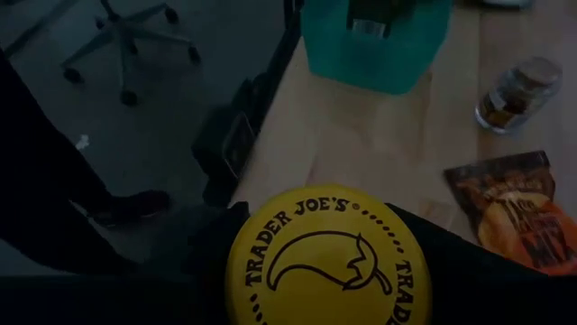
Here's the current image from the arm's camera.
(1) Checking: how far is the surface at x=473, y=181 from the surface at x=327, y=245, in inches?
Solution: Around 9 inches.
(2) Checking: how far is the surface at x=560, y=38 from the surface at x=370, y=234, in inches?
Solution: Around 16 inches.
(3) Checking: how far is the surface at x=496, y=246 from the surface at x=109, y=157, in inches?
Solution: Around 56 inches.
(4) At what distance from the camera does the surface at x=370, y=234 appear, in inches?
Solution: That's 3 inches.
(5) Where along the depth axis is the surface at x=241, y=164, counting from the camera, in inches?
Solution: Close to 10 inches.
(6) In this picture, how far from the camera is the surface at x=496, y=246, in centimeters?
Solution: I'd estimate 21 centimeters.
